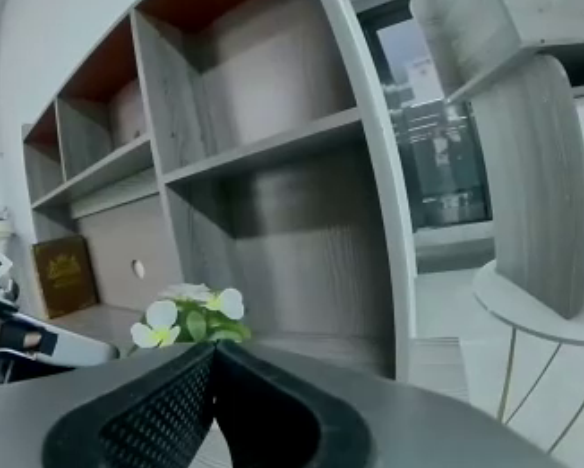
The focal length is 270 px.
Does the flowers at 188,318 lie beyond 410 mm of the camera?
no
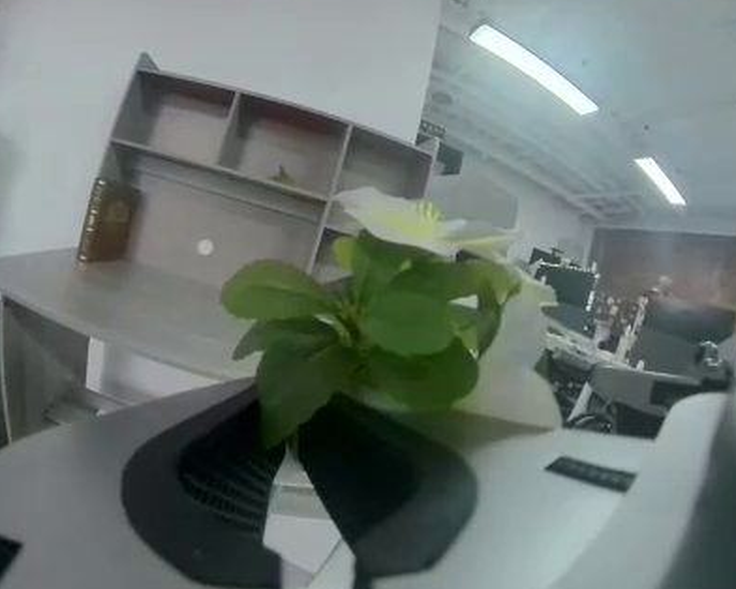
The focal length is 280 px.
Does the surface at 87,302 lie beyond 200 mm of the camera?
yes
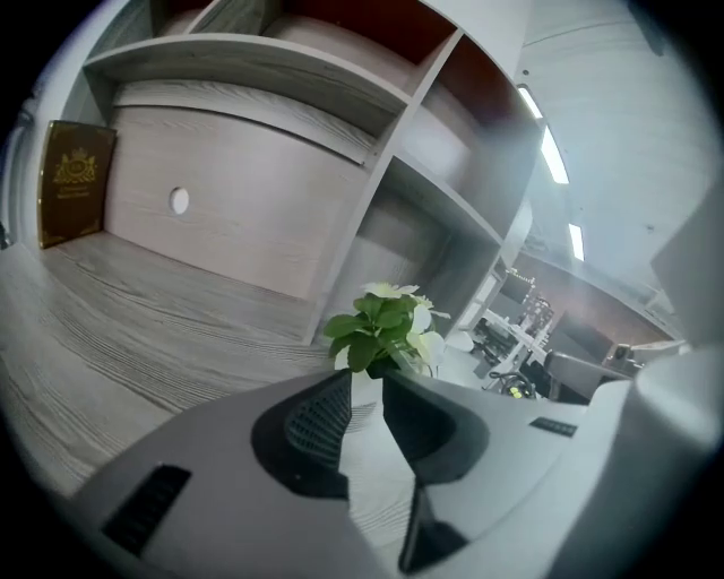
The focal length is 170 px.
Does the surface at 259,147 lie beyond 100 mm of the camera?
yes
